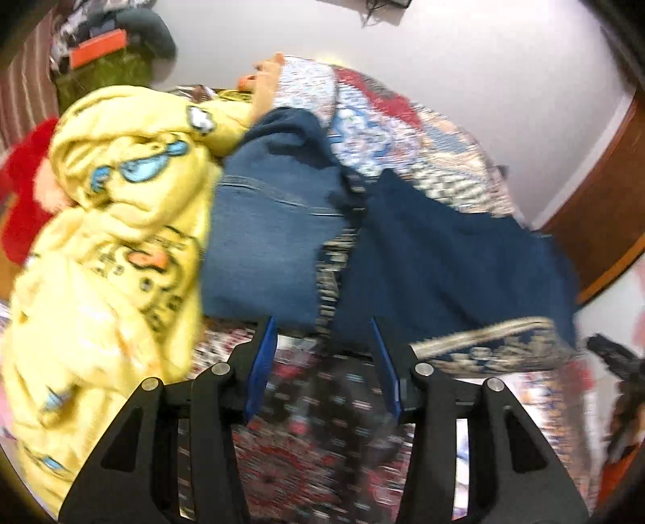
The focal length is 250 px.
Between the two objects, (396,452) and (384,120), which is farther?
(384,120)

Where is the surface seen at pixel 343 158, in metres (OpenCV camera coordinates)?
(0.032, -0.164, 0.373)

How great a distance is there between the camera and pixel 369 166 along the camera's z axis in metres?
0.397

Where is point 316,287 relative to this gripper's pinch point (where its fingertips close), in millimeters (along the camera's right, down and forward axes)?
(-6, -11, 87)

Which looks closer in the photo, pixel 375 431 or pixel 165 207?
pixel 375 431

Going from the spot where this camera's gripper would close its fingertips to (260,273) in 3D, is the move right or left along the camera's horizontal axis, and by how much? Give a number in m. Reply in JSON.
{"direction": "left", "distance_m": 0.052}

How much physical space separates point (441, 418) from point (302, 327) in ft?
0.520

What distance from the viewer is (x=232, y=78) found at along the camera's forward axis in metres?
0.935

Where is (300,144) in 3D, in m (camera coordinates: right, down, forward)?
(-0.028, -0.141, 0.278)

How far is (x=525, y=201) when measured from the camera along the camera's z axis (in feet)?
4.757

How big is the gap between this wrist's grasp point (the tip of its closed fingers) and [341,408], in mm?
70

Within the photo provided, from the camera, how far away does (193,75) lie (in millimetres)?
883

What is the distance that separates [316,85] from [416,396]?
42.5 cm

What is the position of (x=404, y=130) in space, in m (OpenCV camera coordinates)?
(0.166, -0.267, 0.441)

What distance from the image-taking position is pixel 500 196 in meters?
0.496

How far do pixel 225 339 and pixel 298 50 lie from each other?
1.237 m

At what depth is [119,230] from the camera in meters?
0.157

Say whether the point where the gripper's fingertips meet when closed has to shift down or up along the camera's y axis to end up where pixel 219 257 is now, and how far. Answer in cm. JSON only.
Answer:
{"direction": "up", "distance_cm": 3.7}

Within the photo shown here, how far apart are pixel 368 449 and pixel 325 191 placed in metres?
0.288

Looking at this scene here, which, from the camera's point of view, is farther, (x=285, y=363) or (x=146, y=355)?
(x=285, y=363)

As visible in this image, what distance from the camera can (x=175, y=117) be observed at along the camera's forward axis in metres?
0.182

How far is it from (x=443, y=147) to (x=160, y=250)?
1.761ft

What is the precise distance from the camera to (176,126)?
18.2 centimetres

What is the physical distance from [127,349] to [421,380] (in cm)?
18.4

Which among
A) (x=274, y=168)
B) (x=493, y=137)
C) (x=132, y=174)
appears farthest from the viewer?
(x=493, y=137)

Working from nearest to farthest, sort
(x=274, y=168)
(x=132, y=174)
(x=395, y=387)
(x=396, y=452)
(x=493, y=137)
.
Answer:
(x=395, y=387), (x=396, y=452), (x=132, y=174), (x=274, y=168), (x=493, y=137)

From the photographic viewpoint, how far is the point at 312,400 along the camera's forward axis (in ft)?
0.508
